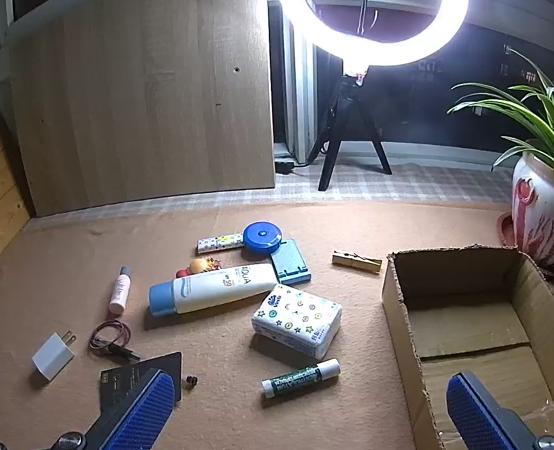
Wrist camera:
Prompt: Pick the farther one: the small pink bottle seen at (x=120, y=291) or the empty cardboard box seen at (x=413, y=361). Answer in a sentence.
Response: The small pink bottle is farther.

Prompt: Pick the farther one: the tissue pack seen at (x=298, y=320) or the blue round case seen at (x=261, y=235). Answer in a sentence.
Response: The blue round case is farther.

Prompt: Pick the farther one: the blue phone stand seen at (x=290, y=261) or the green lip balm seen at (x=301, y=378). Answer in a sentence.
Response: The blue phone stand is farther.

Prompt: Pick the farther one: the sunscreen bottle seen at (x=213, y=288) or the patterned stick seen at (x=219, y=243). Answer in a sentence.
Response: The patterned stick is farther.

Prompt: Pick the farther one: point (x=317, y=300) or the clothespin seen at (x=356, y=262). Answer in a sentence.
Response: The clothespin seen at (x=356, y=262) is farther.

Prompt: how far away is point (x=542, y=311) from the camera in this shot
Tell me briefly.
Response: Roughly 24.7 cm.

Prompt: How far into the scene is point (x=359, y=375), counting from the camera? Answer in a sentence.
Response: The camera is 26.8 cm from point (x=359, y=375).

